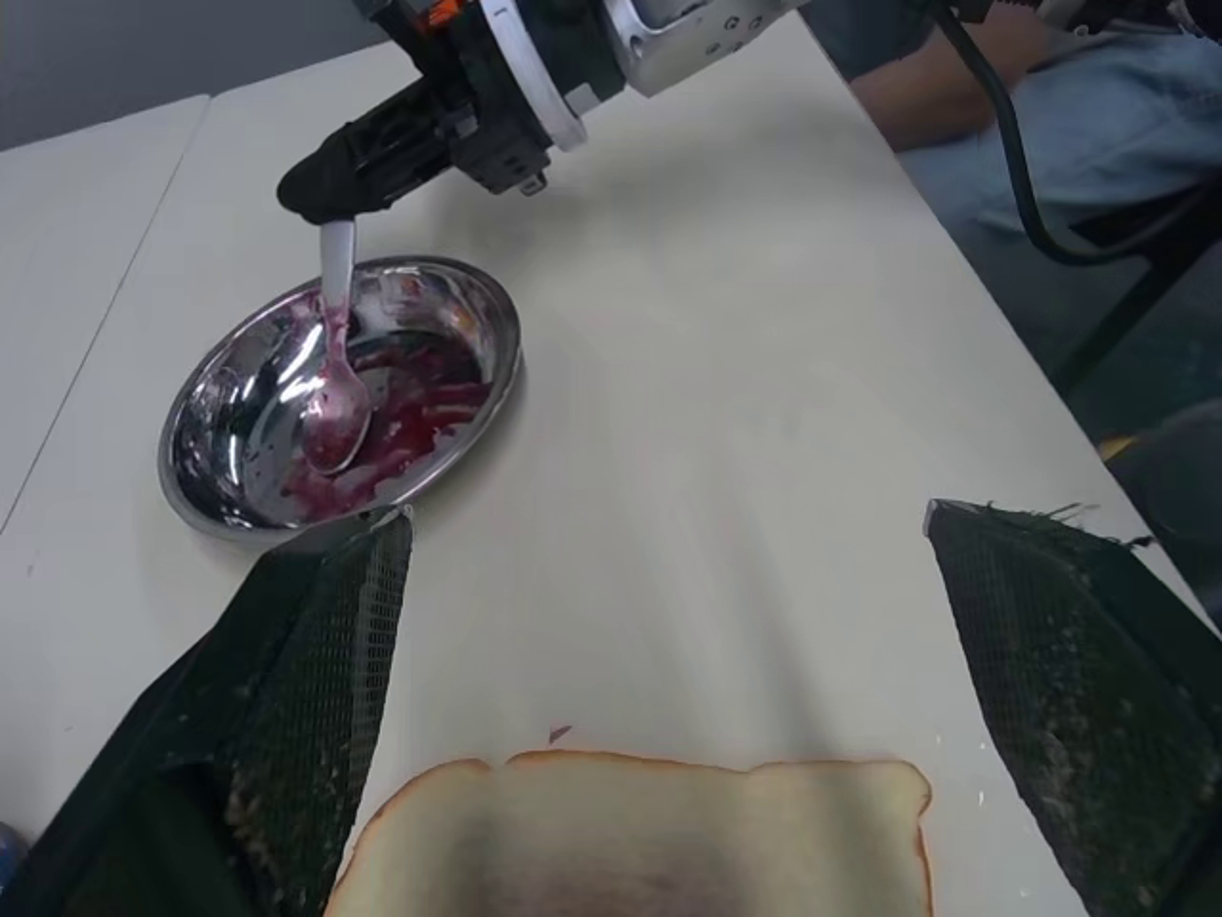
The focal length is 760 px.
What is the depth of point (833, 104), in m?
0.363
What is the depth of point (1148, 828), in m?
0.062
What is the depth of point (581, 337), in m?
0.293
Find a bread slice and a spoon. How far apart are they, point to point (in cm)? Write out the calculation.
Bread slice: pixel (558, 831), depth: about 17.4 cm
Spoon: pixel (337, 409), depth: about 29.5 cm
Gap across the image: about 14.3 cm
Depth gap = 29.5 - 17.4 = 12.1 cm
Straight-line distance = sqrt(gap across the image^2 + depth gap^2) = sqrt(14.3^2 + 12.1^2) = 18.7 cm
